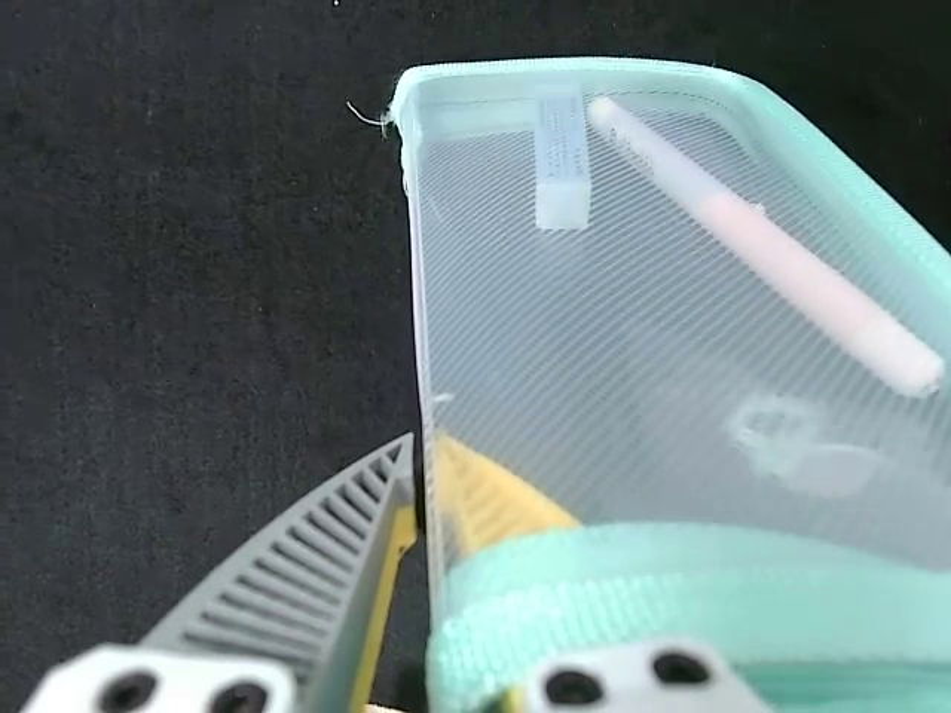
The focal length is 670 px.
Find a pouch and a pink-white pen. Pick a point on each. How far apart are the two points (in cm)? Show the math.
Pouch: pixel (654, 329), depth ≈ 20.3 cm
Pink-white pen: pixel (773, 253), depth ≈ 18.9 cm
Offset across the image ≈ 3.6 cm
Depth offset = 20.3 − 18.9 = 1.4 cm
Straight-line distance = √(offset across the image² + depth offset²) = √(3.6² + 1.4²) = 3.9 cm
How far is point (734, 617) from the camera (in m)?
0.09
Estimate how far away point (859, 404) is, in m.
0.18
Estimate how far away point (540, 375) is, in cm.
19.7
